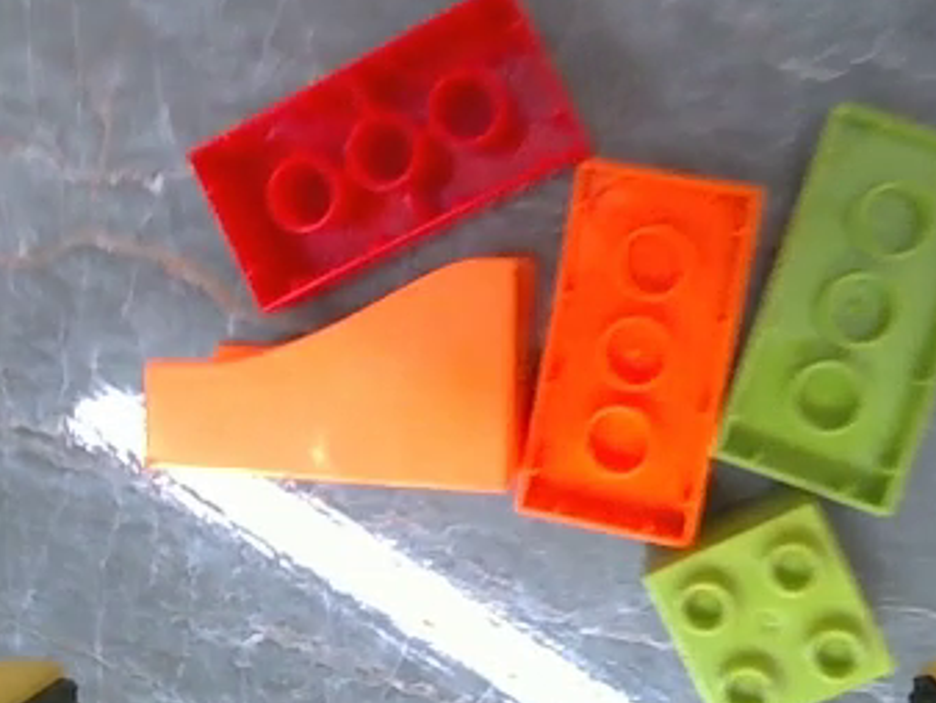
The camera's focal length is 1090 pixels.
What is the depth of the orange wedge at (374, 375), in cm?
18.5
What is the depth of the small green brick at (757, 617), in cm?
18.3
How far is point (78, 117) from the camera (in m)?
0.218
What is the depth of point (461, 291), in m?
0.175
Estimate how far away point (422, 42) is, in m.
0.185
